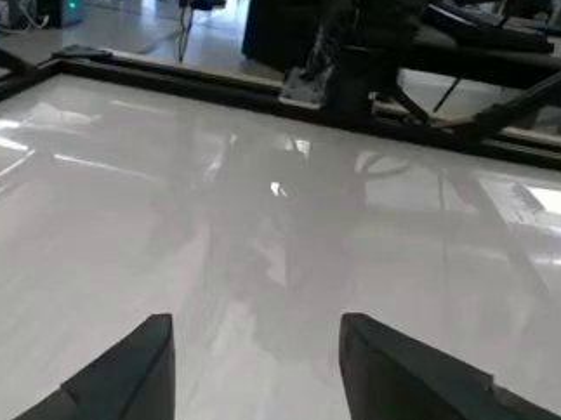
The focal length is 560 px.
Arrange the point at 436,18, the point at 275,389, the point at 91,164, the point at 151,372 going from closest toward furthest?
the point at 151,372 → the point at 275,389 → the point at 91,164 → the point at 436,18

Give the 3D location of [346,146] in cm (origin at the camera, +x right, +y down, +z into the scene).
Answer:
(7.0, -6.9, 64.6)

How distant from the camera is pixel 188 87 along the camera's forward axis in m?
0.701

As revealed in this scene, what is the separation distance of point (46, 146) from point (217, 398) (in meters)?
0.333

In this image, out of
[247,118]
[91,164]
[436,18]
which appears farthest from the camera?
[436,18]

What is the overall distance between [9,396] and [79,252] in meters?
0.131

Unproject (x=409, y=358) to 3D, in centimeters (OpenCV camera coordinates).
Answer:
(1.9, 2.2, 8.5)

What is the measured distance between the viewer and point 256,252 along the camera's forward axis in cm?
40.3

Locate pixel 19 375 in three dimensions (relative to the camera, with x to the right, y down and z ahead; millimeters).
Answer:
(-126, 80, 253)

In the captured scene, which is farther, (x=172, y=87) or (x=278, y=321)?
(x=172, y=87)

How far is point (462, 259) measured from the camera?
1.496 feet

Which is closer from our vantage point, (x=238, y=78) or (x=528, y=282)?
(x=528, y=282)

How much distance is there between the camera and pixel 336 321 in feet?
1.144

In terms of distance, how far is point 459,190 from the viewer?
587 mm

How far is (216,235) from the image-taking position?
41.5 cm

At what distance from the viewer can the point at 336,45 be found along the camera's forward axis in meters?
0.652

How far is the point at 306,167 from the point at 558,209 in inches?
9.89

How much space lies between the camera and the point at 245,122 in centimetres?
66.0

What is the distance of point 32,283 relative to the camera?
12.52 inches

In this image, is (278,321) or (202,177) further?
(202,177)

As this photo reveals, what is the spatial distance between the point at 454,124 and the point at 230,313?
0.455 meters

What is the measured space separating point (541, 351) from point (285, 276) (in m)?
0.164

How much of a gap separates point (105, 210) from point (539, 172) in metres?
0.501
